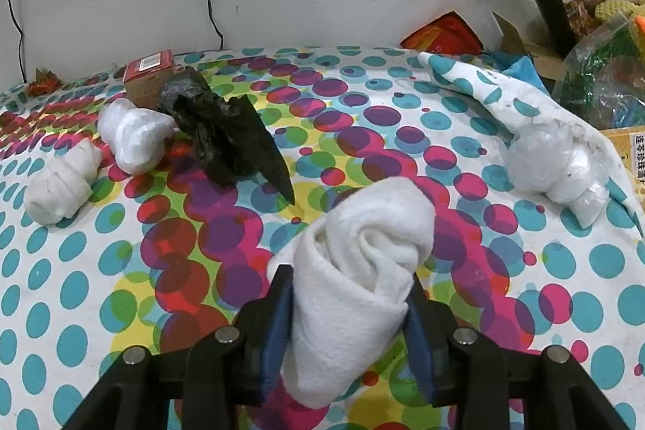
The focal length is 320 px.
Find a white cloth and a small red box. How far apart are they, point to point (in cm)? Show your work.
White cloth: at (355, 260), depth ≈ 9.2 cm
Small red box: at (145, 75), depth ≈ 21.0 cm
Gap across the image ≈ 19.8 cm
Depth gap = 21.0 − 9.2 = 11.8 cm
Distance = √(gap across the image² + depth gap²) = √(19.8² + 11.8²) = 23.0 cm
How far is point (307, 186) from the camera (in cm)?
18.6
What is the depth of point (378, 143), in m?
0.214
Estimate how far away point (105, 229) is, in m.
0.158
